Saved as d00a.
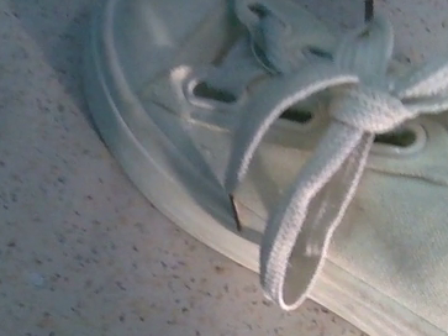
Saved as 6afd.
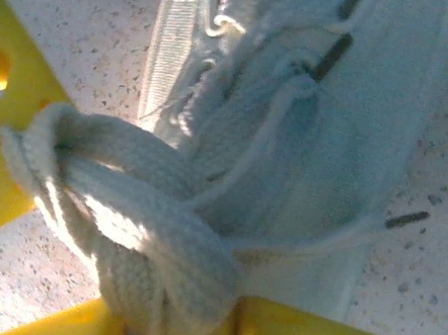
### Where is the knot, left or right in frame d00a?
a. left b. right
b

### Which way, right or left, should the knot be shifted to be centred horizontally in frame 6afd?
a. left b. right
b

